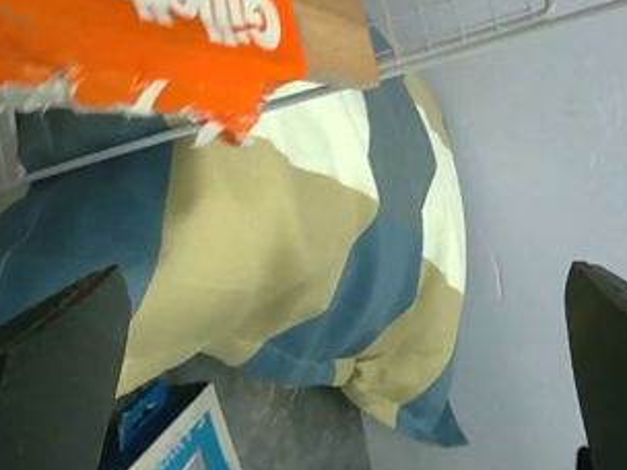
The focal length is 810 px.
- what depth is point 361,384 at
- 75 cm
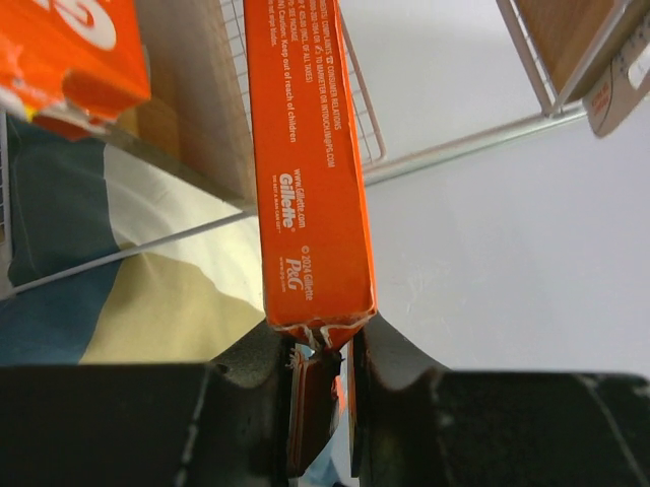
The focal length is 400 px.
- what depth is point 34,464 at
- 3 cm
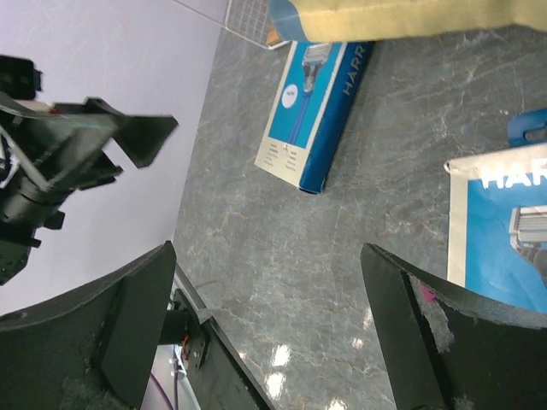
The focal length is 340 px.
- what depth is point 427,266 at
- 26 cm
